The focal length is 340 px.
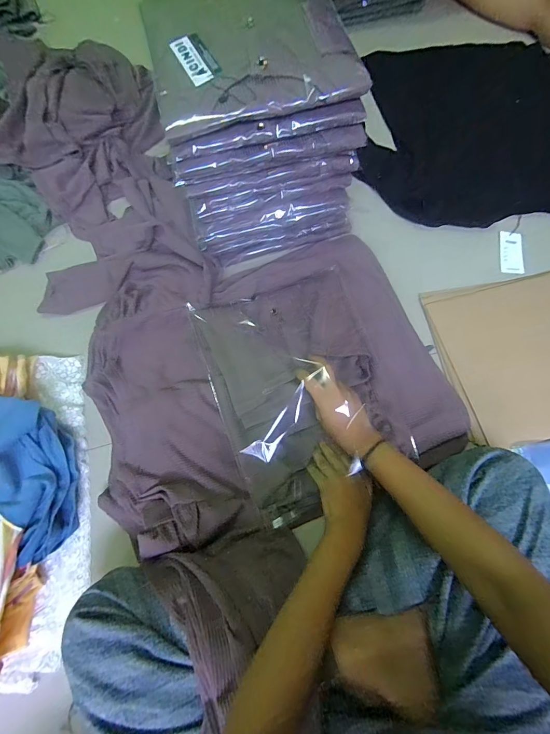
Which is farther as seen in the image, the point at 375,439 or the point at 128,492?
the point at 128,492

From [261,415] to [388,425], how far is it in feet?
0.587

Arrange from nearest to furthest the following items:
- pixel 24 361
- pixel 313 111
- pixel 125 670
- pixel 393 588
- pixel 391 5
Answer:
pixel 125 670 → pixel 393 588 → pixel 313 111 → pixel 24 361 → pixel 391 5

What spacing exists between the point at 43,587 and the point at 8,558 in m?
0.083

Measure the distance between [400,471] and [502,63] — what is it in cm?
103.0

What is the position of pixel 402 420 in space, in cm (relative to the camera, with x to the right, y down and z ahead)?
(18.1, 7.5, 47.5)

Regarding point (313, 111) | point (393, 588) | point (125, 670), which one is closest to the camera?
point (125, 670)

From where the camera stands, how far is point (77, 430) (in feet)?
1.785

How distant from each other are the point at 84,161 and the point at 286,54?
0.460 metres

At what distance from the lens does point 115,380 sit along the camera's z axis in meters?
0.545

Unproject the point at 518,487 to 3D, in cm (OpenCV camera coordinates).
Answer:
(28.3, 13.9, 38.9)

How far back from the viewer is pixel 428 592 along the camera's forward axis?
0.378 meters

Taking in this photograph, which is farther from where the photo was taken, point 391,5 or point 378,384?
point 391,5

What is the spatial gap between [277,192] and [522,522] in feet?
1.813

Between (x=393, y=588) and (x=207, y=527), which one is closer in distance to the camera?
(x=393, y=588)

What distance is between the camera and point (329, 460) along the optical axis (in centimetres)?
47.0

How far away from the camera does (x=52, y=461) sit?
1.608 feet

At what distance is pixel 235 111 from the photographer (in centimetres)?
42.0

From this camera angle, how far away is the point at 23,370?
1.777 feet

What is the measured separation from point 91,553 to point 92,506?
0.212 ft

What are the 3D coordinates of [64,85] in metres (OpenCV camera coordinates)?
(-0.433, -0.578, 0.689)

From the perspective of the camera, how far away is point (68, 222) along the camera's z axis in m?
0.673

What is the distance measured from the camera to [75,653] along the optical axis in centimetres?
34.9
